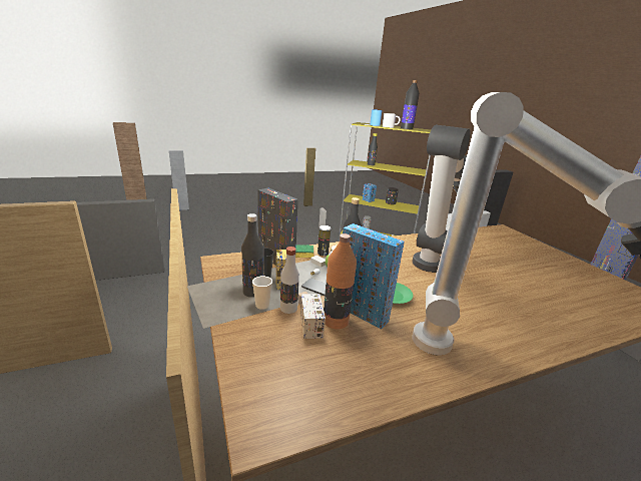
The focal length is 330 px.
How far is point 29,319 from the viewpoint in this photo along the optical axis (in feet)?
5.179

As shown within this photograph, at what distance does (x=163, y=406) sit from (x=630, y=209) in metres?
1.804

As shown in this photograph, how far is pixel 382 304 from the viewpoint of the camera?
105.9 centimetres

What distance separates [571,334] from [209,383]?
1.561 m

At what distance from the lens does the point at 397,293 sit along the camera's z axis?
1.289 meters

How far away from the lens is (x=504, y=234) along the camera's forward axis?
6.360 ft

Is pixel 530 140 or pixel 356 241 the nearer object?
pixel 530 140

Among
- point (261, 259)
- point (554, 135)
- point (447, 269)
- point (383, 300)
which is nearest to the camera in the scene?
point (554, 135)

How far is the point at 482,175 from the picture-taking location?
795mm

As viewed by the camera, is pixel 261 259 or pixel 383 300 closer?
pixel 383 300

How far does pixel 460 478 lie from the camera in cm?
133.9

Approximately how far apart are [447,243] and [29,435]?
1800 mm

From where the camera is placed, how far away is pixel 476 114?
0.741 m

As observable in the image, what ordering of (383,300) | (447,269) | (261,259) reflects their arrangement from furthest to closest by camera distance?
(261,259), (383,300), (447,269)

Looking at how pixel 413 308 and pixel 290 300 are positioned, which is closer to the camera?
pixel 290 300

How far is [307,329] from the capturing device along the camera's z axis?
1.011 metres

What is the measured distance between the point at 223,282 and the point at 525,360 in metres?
1.048

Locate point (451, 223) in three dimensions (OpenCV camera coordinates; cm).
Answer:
(34.6, -4.4, 88.2)

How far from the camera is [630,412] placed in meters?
1.691

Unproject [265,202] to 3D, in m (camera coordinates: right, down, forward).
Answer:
(-0.222, -0.153, 1.358)

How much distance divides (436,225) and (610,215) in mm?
705

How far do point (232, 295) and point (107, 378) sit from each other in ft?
3.260

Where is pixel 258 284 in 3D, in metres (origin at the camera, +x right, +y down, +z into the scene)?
(-0.213, 0.151, 1.156)
